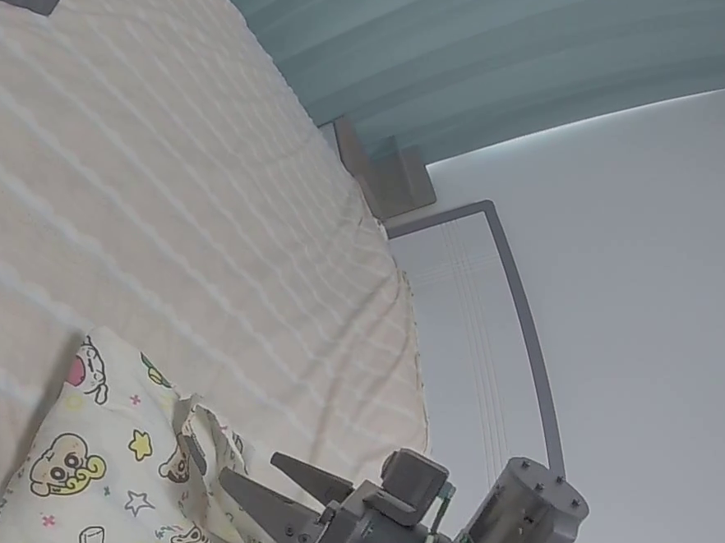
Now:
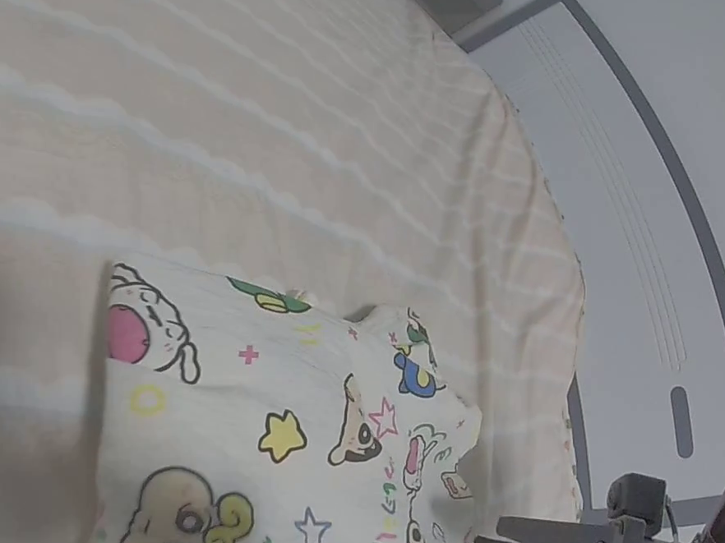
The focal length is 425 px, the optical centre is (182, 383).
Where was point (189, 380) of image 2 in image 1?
[99, 401]
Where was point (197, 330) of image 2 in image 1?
[111, 379]
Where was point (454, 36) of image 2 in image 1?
[384, 221]
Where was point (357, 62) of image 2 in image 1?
[279, 237]
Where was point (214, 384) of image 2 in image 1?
[111, 407]
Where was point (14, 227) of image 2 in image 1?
[27, 299]
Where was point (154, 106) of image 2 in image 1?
[121, 249]
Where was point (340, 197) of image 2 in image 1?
[223, 333]
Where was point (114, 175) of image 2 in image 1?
[86, 286]
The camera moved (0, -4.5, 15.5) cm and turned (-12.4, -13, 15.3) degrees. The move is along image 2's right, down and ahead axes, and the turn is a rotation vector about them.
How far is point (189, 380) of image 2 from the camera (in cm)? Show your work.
Match in image 1: (99, 401)
Lens distortion: small
Corrected for the turn = (99, 401) rotated by (12.4, 13, -15.3) degrees = (191, 318)
Shift in y = 318 - 380 = -62 px
Pixels from centre = 318 - 383 = -65 px
Depth = (focal length × move down - pixels from centre × move ahead) / shift = (425 × (-4.5) - (-65) × 15.5) / (-62) = (-1912.5 - (-1007.5)) / (-62) = -905 / (-62) = 14.6 cm
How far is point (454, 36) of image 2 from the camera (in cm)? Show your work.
Match in image 1: (384, 221)
Lens distortion: too large to triangulate
Depth ≈ 100.7 cm
